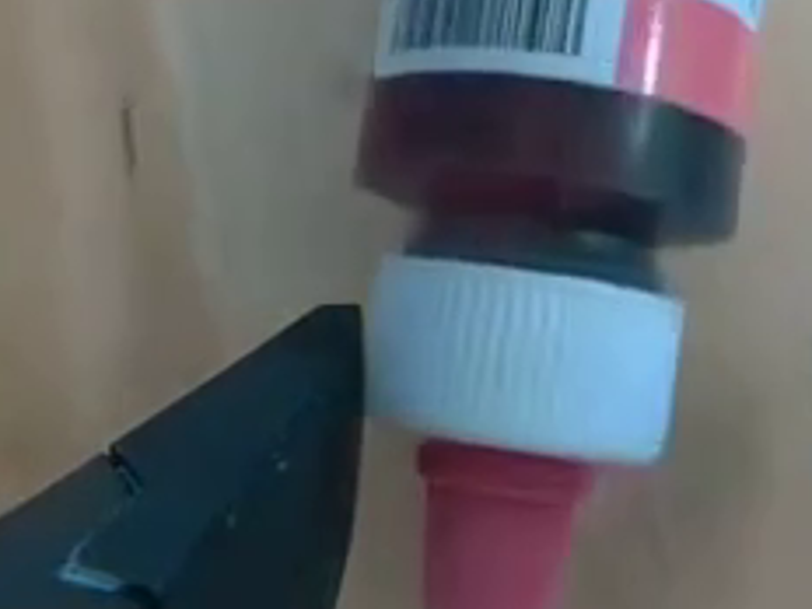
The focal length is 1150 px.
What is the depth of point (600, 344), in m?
0.090
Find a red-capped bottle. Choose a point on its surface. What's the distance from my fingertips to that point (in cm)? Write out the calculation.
Where the fingertips would meet: at (622, 372), depth ≈ 10.9 cm
Red-capped bottle: at (572, 5), depth ≈ 9.0 cm
Ahead = object depth − fingertip depth = 9.0 − 10.9 = -1.9 cm
Right of the fingertips ≈ -0.6 cm
Down from the fingertips ≈ -3.2 cm
Distance = √(ahead² + right² + down²) = √((-1.9)² + (-0.6)² + (-3.2)²) = 3.8 cm
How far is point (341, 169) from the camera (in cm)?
12.2
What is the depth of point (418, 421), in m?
0.091
